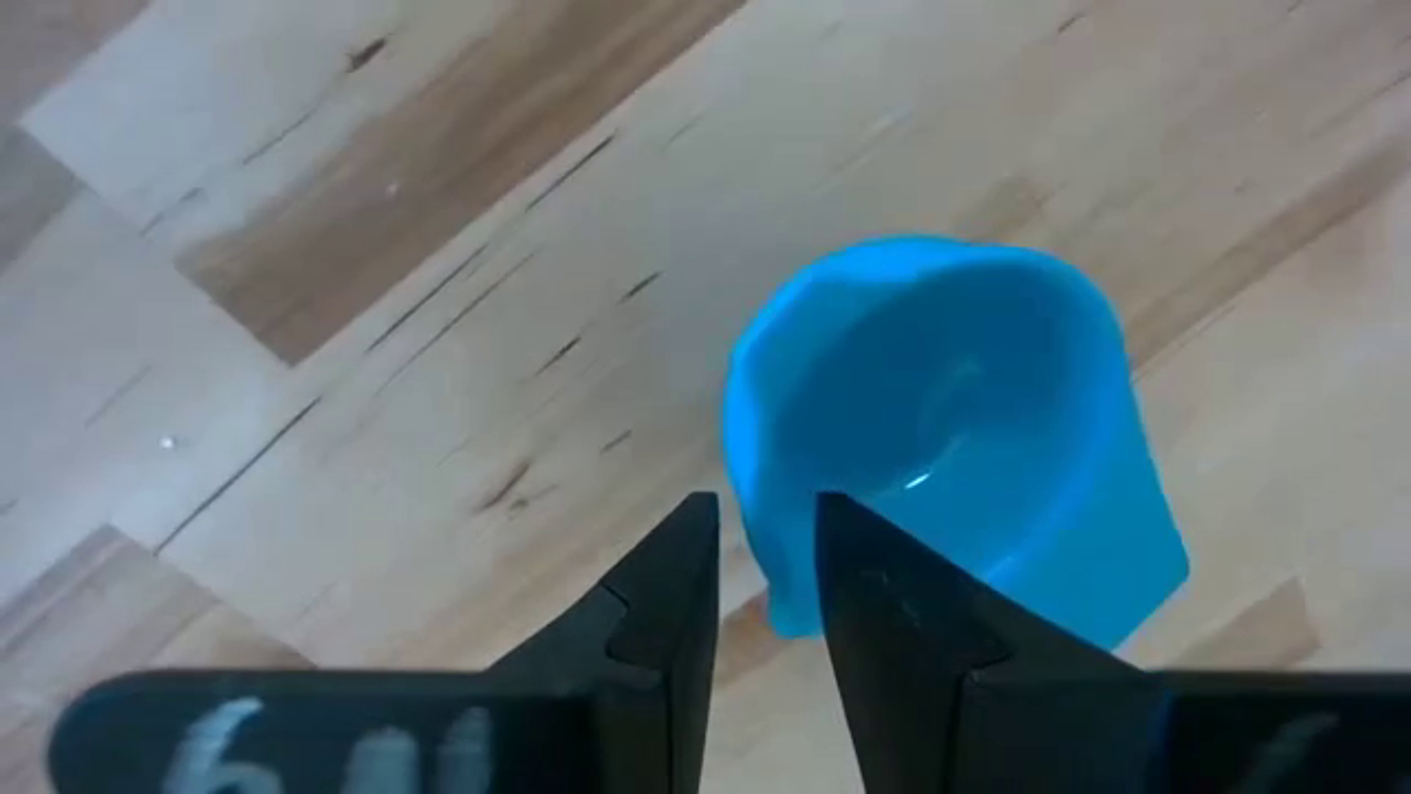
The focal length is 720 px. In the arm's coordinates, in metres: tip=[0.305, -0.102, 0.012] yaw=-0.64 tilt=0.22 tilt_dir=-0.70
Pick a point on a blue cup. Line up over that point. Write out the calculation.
Blue cup: pixel (929, 384)
Going straight down, the gripper lands at: (765, 509)
Gap right in the image ≈ 0.032 m
Gap up in the image ≈ 0.016 m
Image right, in the arm's axes = (cos(yaw), sin(yaw)) = (cos(-0.64), sin(-0.64)) = (0.802, -0.597)
Image up, in the arm's axes = (-sin(yaw), cos(yaw)) = (0.597, 0.802)
Move = gap right × image right + gap up × image up = 0.032 × (0.802, -0.597) + 0.016 × (0.597, 0.802) = (0.035, -0.006) m
Target = tip + move = (0.305, -0.102) + (0.035, -0.006) = (0.340, -0.108) m
Distance to move = √(0.035² + (-0.006)²) = 0.036 m
Lined up to begin with (within 0.02 m)? 0.036 ≥ 0.02, so no
